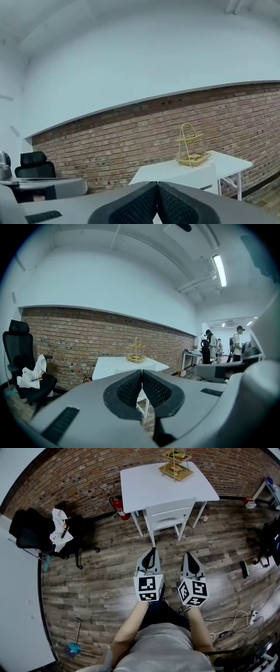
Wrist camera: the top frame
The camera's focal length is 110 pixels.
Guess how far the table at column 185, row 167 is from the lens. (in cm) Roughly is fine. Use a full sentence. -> Looking through the camera, the table at column 185, row 167 is about 68 cm away.
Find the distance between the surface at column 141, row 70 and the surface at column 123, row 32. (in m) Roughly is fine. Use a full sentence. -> Going straight from the surface at column 141, row 70 to the surface at column 123, row 32 covers 0.68 m.
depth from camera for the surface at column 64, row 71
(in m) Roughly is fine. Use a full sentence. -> In this image, the depth of the surface at column 64, row 71 is roughly 1.39 m.
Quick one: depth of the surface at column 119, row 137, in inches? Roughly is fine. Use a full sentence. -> From where the picture was taken, the surface at column 119, row 137 is about 46 in away.
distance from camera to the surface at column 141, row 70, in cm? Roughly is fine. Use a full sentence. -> The surface at column 141, row 70 lies at roughly 114 cm from the camera.
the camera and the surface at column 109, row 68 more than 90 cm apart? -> Yep
